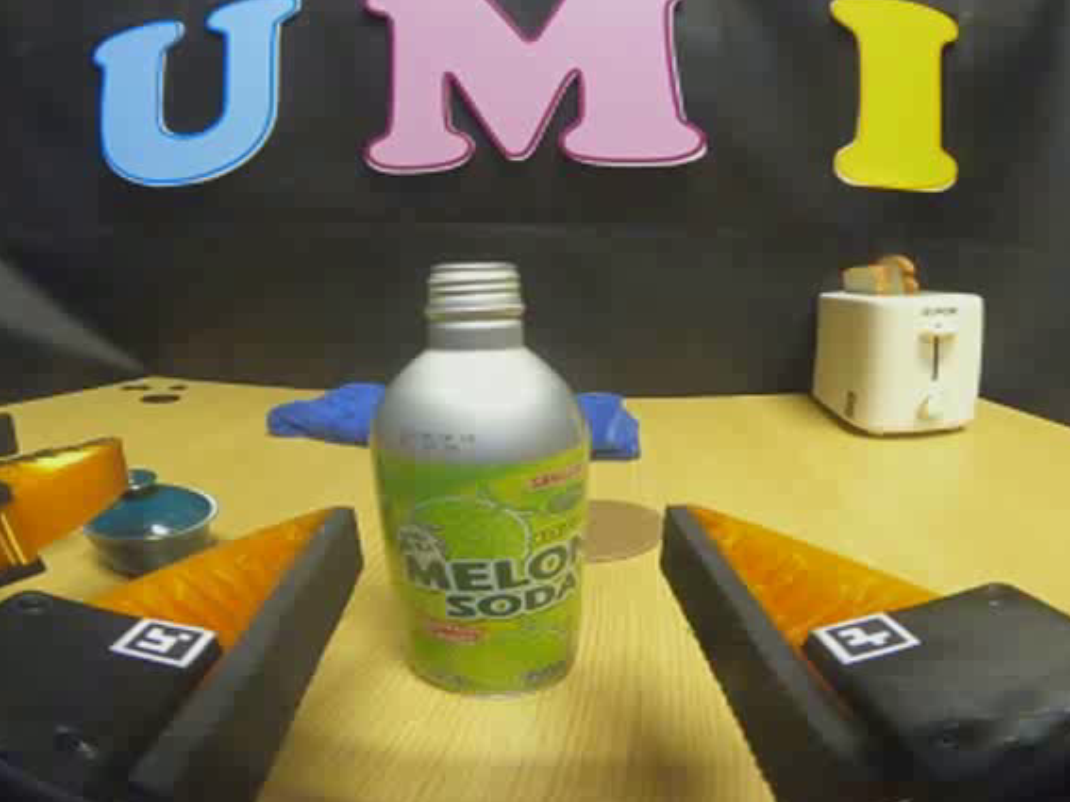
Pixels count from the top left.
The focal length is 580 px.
Someone sees this photo directly on a screen. Which half, right or left, should they look at to find the part of the blue towel at pixel (333, 417)? Left
Is a left pan the correct fix for the blue towel at pixel (333, 417) being off-centre? Yes
